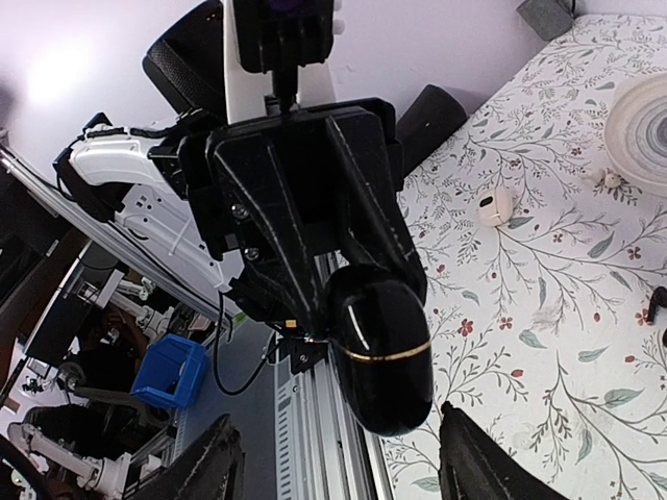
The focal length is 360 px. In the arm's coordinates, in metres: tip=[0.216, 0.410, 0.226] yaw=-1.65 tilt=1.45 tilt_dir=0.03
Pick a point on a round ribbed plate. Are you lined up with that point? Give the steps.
Round ribbed plate: at (636, 130)
Going straight down, the gripper lands at: (546, 493)
Gap right in the image ≈ 0.267 m
Gap up in the image ≈ 0.250 m
Image right, in the arm's axes = (cos(yaw), sin(yaw)) = (cos(-1.65), sin(-1.65)) = (-0.079, -0.997)
Image up, in the arm's axes = (-sin(yaw), cos(yaw)) = (0.997, -0.079)
Move = gap right · image right + gap up · image up = 0.267 · (-0.079, -0.997) + 0.250 · (0.997, -0.079) = (0.228, -0.286) m
Goal = tip + move = (0.216, 0.410) + (0.228, -0.286) = (0.444, 0.124) m
Length of the move = √(0.228² + (-0.286)²) = 0.366 m
Lined up (within 0.02 m)? 0.366 ≥ 0.02, so no
